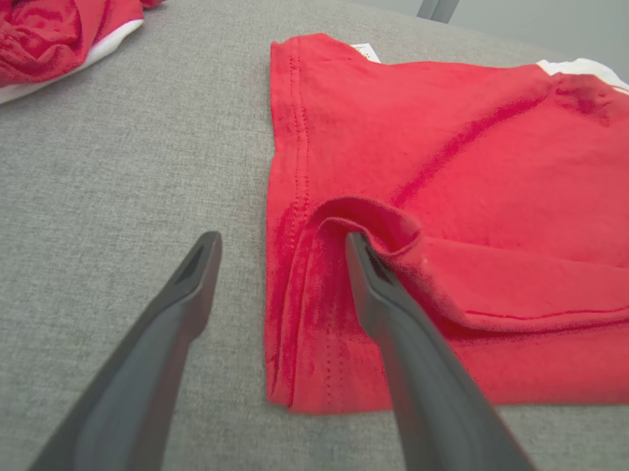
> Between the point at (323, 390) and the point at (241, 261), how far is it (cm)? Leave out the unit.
5.5
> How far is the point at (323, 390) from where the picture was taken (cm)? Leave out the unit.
11.1
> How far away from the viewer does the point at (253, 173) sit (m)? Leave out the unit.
0.150
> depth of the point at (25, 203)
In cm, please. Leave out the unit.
11.5
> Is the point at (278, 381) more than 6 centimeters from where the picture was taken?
Yep
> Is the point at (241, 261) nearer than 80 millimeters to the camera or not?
Nope
